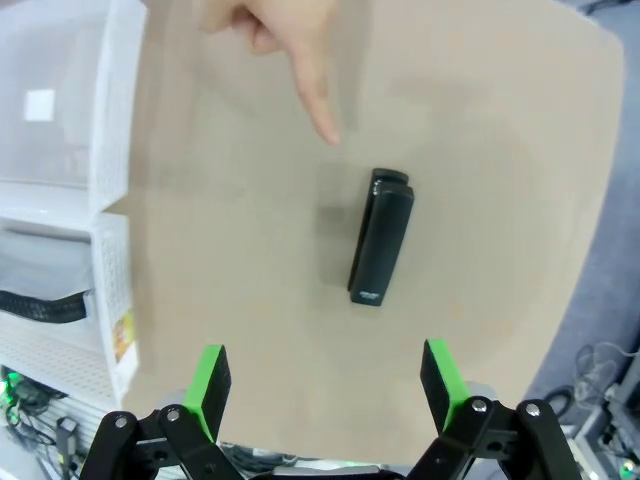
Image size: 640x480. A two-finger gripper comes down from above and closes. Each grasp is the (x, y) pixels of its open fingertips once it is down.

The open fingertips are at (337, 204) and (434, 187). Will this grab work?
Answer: Yes

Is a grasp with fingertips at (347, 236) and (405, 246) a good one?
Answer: Yes

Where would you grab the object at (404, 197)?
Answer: [[348, 236], [405, 246]]

